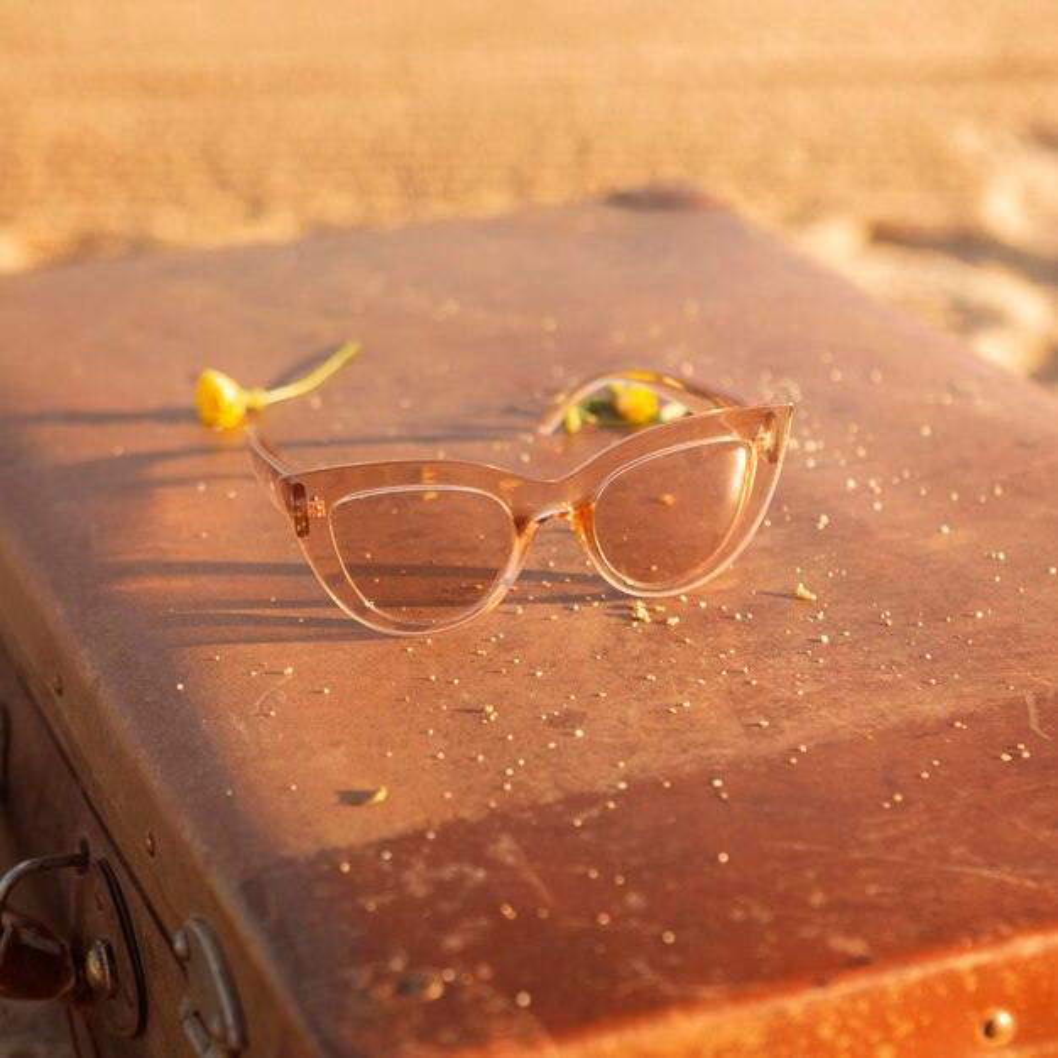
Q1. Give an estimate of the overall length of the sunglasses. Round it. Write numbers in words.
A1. thirteen centimetres

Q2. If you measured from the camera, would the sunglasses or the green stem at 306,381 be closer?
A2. the sunglasses

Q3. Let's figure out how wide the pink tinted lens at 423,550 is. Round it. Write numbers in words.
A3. five centimetres

